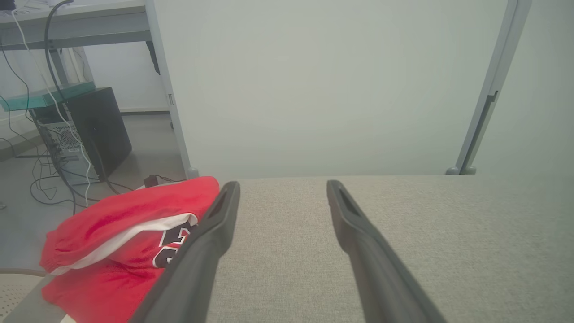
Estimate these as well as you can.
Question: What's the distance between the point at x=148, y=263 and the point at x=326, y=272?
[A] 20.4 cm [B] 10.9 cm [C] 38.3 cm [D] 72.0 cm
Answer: [A]

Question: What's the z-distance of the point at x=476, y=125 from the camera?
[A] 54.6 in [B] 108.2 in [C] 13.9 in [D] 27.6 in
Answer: [D]

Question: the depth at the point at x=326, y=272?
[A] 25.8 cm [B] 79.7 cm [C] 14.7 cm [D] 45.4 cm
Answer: [A]

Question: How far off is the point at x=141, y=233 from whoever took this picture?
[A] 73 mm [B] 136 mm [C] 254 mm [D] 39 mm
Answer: [C]

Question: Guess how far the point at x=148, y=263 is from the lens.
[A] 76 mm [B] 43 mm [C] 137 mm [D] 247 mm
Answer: [D]

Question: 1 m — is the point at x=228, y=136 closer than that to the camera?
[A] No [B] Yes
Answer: [B]

